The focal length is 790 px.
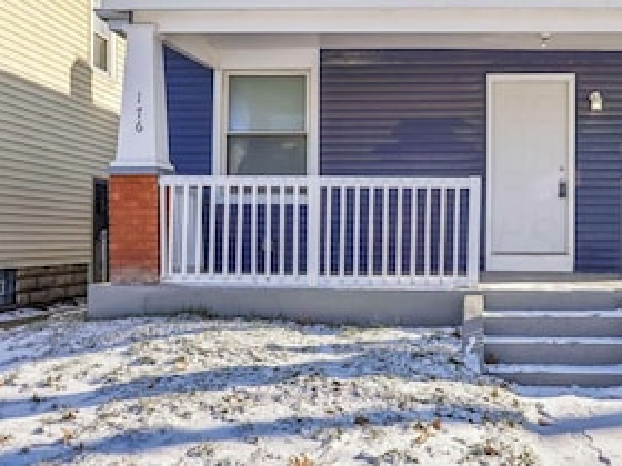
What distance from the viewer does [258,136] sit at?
8662mm

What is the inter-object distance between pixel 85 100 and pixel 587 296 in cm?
868

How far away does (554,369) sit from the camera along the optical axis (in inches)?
204

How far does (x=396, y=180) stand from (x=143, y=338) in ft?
7.56

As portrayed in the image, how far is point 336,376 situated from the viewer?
4.74 meters

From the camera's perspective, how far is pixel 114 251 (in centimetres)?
709

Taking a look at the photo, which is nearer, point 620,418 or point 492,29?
point 620,418

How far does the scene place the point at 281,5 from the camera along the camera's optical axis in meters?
6.74

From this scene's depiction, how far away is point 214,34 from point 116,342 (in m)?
2.99

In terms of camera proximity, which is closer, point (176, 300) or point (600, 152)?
point (176, 300)

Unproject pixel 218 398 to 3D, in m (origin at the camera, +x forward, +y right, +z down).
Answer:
(4.35, -0.48, 0.89)

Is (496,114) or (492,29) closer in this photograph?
(492,29)

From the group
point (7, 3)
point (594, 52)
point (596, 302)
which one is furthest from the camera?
point (7, 3)

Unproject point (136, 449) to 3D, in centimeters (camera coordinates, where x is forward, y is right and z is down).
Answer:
(370, -77, 98)

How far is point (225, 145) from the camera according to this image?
865 centimetres

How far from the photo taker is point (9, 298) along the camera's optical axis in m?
10.3

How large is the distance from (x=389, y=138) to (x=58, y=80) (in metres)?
5.33

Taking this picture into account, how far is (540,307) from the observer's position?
19.9ft

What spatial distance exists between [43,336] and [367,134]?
12.8 feet

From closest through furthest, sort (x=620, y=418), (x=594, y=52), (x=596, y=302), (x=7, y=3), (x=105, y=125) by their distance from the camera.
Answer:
(x=620, y=418) → (x=596, y=302) → (x=594, y=52) → (x=7, y=3) → (x=105, y=125)

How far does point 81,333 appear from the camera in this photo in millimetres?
6180

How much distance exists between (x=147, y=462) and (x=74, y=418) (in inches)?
30.5

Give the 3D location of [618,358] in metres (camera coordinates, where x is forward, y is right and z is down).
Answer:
(5.33, 2.17, 0.89)
